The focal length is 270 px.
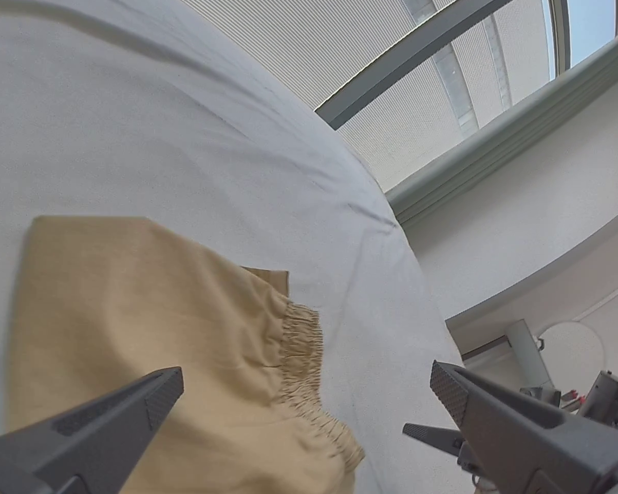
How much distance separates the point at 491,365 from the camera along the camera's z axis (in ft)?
6.356

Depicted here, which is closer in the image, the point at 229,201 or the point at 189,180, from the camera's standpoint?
the point at 189,180

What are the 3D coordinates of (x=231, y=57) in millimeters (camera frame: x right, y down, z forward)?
(-212, -526, 622)

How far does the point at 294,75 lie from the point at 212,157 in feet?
3.381

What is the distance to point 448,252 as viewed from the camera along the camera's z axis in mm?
1771

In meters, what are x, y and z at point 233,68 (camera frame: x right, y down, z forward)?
(-0.189, -0.452, 0.575)

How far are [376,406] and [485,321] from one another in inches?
91.72

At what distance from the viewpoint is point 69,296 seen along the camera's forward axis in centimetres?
10.3

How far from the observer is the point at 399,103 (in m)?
1.243

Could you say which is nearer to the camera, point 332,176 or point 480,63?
point 332,176

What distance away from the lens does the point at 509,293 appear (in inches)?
65.17

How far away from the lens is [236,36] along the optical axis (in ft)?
2.876

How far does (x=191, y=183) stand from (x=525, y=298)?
2.646 metres

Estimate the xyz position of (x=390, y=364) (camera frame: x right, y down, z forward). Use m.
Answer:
(0.133, 0.194, 0.409)

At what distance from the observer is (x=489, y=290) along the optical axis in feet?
5.176

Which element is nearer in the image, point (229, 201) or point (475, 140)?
point (229, 201)

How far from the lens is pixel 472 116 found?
1.378m

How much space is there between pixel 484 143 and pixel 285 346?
5.925 ft

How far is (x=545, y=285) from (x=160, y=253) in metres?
2.732

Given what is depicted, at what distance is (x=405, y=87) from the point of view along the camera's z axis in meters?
1.170

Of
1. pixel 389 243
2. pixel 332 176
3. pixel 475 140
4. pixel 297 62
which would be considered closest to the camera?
pixel 332 176

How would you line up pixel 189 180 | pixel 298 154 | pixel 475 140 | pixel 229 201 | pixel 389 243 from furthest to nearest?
pixel 475 140 → pixel 389 243 → pixel 298 154 → pixel 229 201 → pixel 189 180

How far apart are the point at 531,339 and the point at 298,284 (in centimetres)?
217.8
